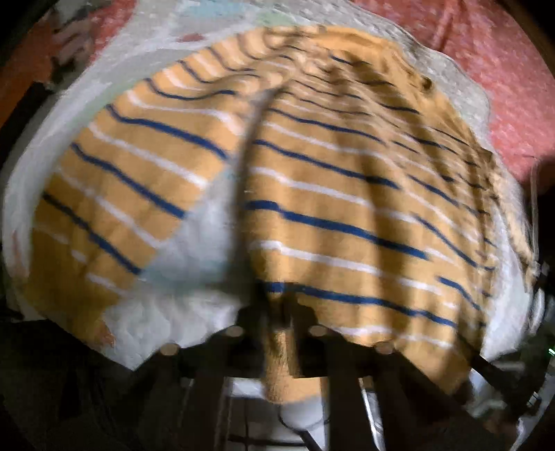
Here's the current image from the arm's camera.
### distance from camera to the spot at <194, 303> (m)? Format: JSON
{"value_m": 0.130}

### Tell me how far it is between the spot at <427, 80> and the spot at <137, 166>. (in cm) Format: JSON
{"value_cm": 53.7}

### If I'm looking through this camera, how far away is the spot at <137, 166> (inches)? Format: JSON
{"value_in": 4.5}

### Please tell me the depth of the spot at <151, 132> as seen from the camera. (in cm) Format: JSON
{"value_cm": 12.1}

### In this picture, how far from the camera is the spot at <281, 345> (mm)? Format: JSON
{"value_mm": 107}

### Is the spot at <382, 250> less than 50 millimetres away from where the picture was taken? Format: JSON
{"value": false}

